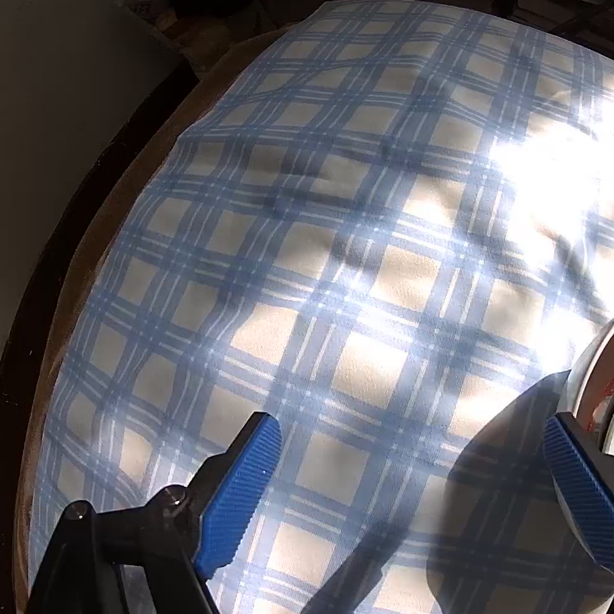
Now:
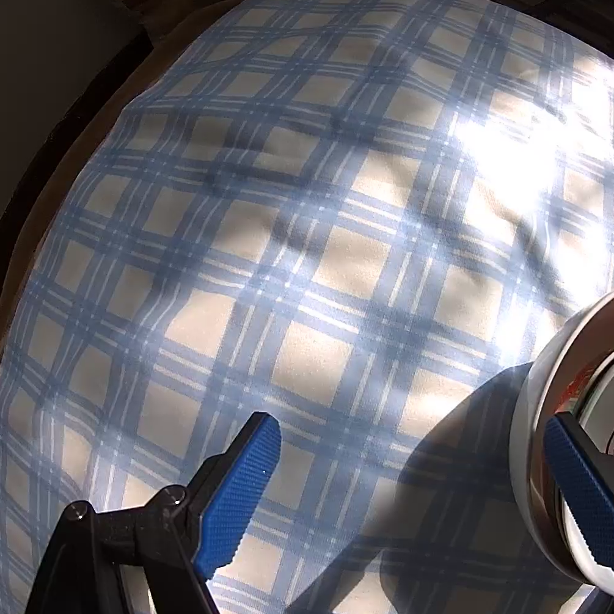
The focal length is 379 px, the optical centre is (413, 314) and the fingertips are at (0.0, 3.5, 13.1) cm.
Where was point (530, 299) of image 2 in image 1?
[570, 309]
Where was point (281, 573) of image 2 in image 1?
[331, 567]
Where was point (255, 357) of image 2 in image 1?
[316, 364]
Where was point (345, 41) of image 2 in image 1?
[387, 72]
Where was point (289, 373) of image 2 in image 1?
[348, 379]
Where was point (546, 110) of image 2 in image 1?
[579, 130]
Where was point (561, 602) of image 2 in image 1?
[600, 602]
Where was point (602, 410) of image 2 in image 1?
out of view
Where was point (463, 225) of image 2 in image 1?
[506, 242]
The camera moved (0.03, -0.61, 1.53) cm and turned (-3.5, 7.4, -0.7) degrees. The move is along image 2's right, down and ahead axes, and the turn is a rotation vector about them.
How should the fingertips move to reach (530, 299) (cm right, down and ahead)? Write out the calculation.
Same point in image 1: (570, 309)
Lens distortion: too large to triangulate
Estimated depth: about 18.1 cm
Right of the camera: about 5.8 cm
Down from the camera: about -0.7 cm
Offset = (right, down, depth) - fingertips = (5.8, -0.7, 18.1) - (0.0, 3.5, 13.1) = (5.8, -4.2, 5.0) cm
Between the fingers? no
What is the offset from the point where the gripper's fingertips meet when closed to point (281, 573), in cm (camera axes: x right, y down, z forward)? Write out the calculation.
Same point in image 1: (331, 567)
Lens distortion: too large to triangulate
Estimated depth: about 13.6 cm
Right of the camera: about -6.0 cm
Down from the camera: about 11.9 cm
Offset = (right, down, depth) - fingertips = (-6.0, 11.9, 13.6) - (0.0, 3.5, 13.1) = (-6.0, 8.4, 0.5) cm
Between the fingers? no
